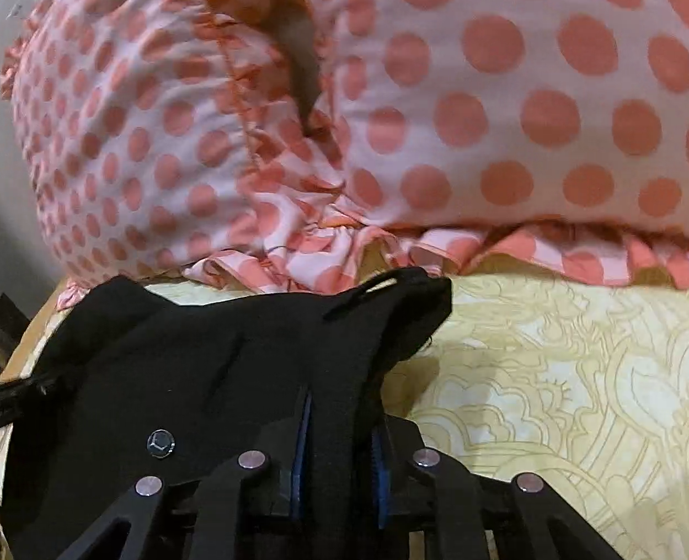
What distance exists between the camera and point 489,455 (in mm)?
110

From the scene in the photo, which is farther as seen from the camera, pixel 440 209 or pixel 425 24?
pixel 440 209

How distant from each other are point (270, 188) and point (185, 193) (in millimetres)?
71

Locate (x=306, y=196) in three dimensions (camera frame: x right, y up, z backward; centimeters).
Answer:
(-2.7, 6.1, -24.2)

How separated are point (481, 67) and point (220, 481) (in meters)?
0.179

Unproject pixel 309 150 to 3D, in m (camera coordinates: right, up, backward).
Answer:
(-0.027, 0.102, -0.255)

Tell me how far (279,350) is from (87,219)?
291 millimetres

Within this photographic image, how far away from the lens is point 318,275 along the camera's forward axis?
202 millimetres

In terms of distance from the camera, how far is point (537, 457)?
10.1 cm

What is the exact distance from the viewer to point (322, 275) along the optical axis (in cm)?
20.1

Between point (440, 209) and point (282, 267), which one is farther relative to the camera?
point (282, 267)

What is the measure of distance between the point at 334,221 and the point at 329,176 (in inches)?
1.83

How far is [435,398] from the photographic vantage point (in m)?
0.136

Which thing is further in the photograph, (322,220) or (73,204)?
(73,204)

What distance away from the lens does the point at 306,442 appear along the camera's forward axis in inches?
3.45

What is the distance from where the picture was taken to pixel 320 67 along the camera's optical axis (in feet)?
0.767

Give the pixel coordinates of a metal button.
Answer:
(159, 442)

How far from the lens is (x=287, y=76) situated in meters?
0.256
